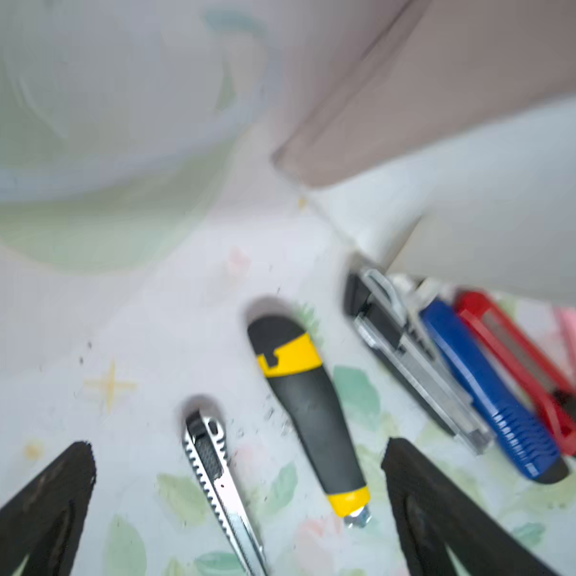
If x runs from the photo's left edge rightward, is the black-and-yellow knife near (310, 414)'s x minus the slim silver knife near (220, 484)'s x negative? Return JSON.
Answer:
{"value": "no"}
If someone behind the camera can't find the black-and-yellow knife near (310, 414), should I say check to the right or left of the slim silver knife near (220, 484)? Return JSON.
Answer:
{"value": "right"}
